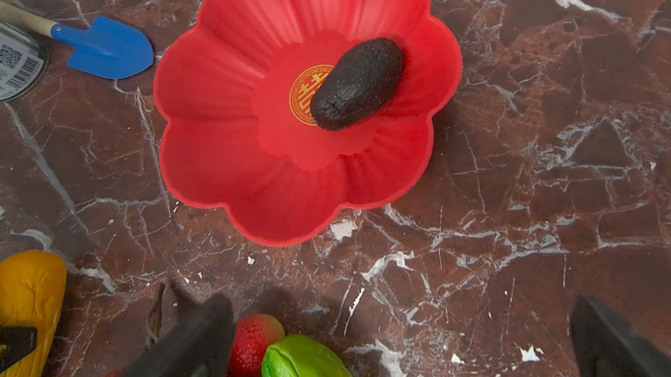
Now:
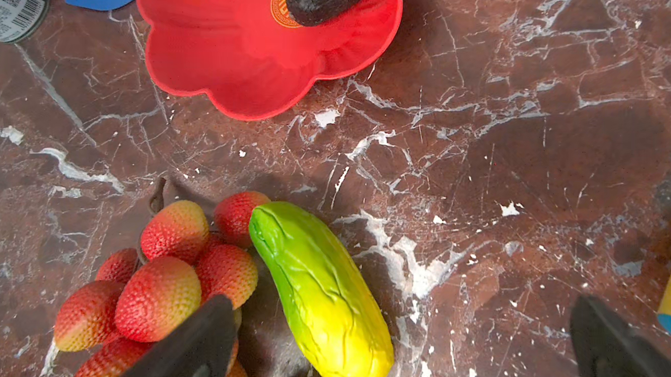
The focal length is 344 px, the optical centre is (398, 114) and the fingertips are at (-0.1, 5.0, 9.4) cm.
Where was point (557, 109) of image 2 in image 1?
[577, 247]
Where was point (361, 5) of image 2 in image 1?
[384, 111]
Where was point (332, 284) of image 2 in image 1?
out of view
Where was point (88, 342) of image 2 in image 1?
out of view
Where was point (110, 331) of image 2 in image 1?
out of view
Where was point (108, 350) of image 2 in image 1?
out of view
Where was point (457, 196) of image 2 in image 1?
[476, 334]
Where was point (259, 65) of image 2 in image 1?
[275, 164]
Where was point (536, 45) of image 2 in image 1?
[556, 176]
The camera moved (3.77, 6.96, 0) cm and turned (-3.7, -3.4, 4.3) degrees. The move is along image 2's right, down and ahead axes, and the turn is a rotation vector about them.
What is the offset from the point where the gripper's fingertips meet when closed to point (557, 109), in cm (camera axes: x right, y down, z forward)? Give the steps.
Same point in image 1: (577, 247)
Lens distortion: small, but non-square pixels can throw off triangulation
Depth ≈ 25.4 cm
Right of the camera = (x - centre x) × depth / focal length = (557 - 398) × 25.4 / 344 = 11.7 cm
Down from the camera = (y - centre y) × depth / focal length = (109 - 114) × 25.4 / 344 = -0.4 cm
Offset = (right, down, depth) - fingertips = (11.7, -0.4, 25.4) - (-0.1, 5.0, 9.4) = (11.8, -5.4, 16.0) cm
Is that point where the fingertips would close? no
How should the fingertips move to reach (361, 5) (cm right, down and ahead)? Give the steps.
Same point in image 1: (384, 111)
Lens distortion: small, but non-square pixels can throw off triangulation
Depth ≈ 30.7 cm
Right of the camera ≈ -3.3 cm
Down from the camera ≈ -9.1 cm
Offset = (right, down, depth) - fingertips = (-3.3, -9.1, 30.7) - (-0.1, 5.0, 9.4) = (-3.2, -14.1, 21.3) cm
Is that point where the fingertips would close? no
